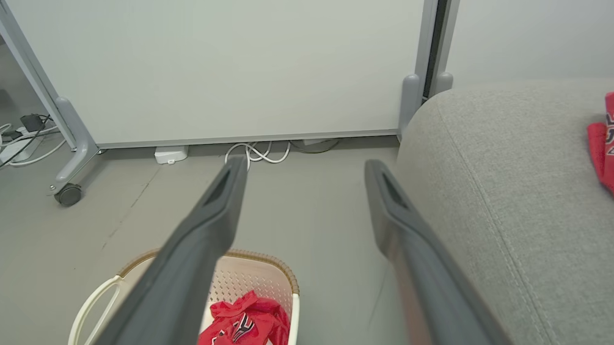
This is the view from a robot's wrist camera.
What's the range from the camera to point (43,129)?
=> 114.8 cm
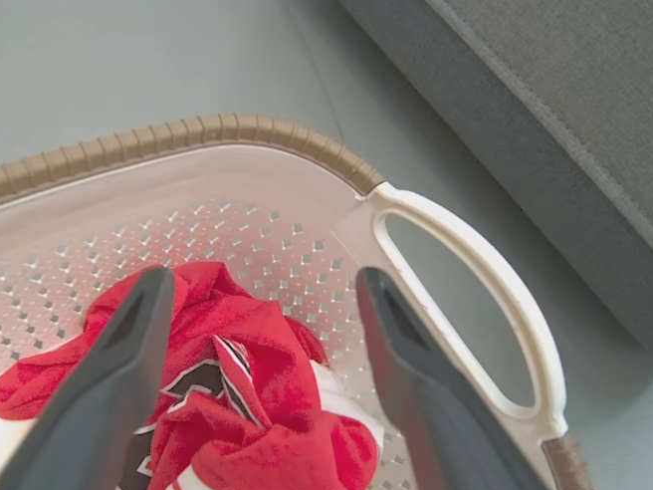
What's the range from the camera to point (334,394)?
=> 24.8 cm
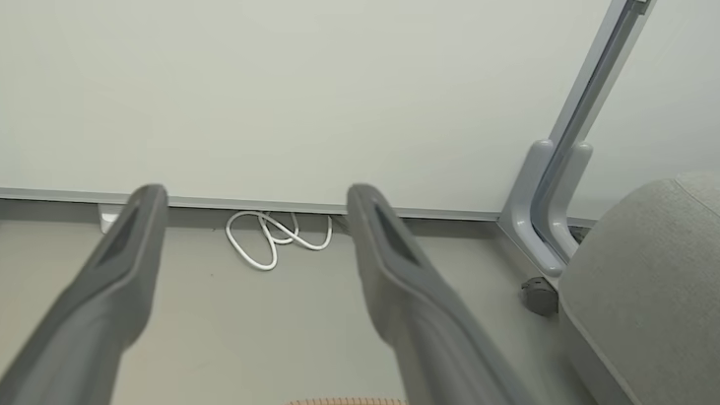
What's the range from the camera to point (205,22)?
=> 63.4 cm
